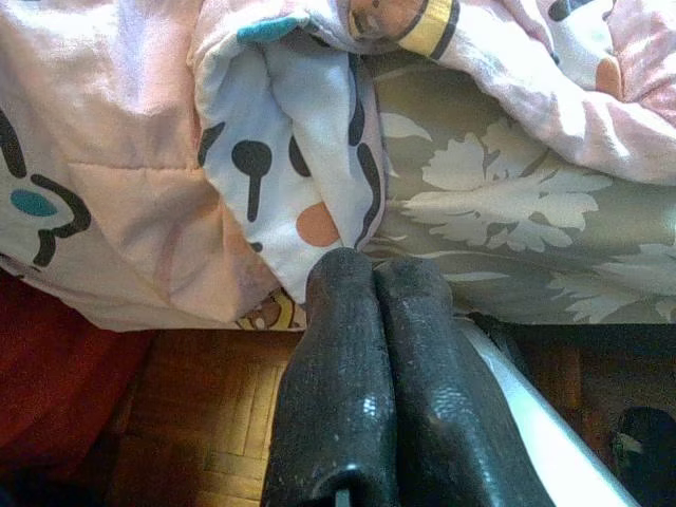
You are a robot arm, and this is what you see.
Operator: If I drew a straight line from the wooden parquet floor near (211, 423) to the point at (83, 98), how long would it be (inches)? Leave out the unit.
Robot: 19.4
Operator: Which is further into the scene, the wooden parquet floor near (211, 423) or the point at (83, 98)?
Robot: wooden parquet floor near (211, 423)
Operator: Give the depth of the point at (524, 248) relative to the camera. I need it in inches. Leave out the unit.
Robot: 10.2
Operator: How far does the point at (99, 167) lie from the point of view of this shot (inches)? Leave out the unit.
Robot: 8.9
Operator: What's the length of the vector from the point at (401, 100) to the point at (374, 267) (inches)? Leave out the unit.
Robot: 6.5
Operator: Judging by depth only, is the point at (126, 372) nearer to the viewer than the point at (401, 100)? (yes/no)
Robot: no
